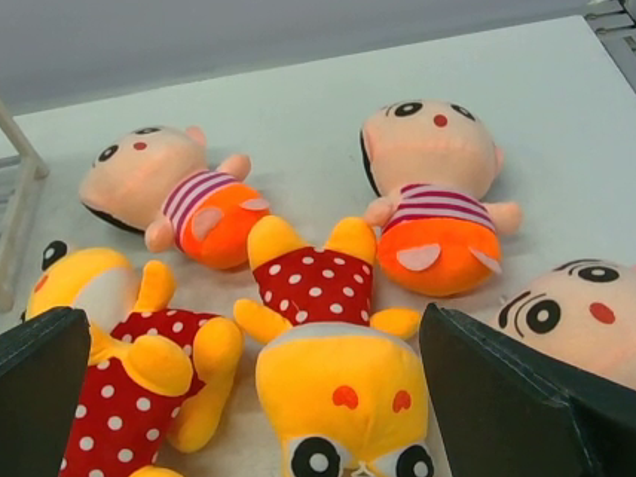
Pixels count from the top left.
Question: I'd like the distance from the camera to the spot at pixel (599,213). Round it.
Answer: around 0.51 m

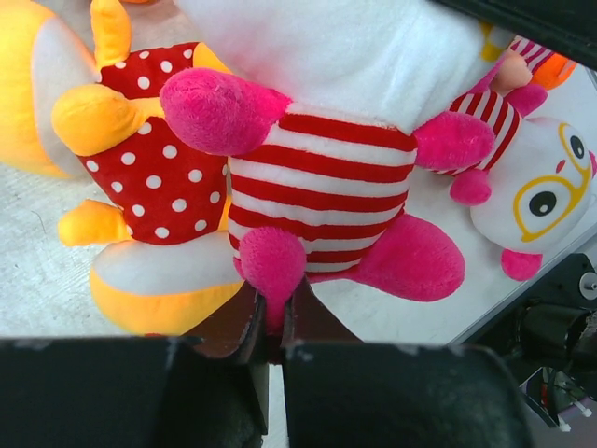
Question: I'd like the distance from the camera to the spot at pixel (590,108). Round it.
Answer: around 0.41 m

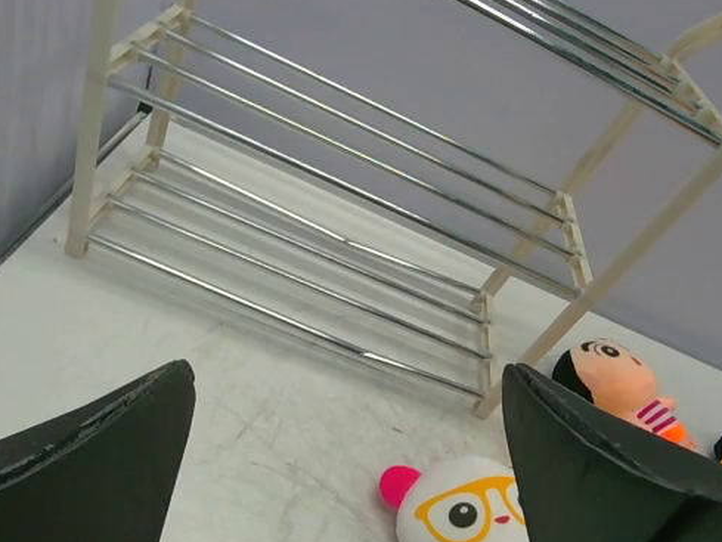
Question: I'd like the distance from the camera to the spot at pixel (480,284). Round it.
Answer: around 0.81 m

